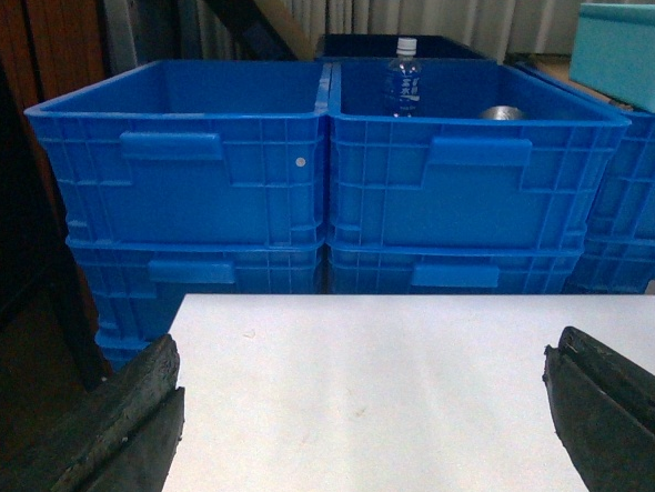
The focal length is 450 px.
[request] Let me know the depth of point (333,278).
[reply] 573 mm
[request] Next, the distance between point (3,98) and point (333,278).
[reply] 709 mm
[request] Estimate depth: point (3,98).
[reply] 810 mm
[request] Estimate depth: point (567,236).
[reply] 529 mm
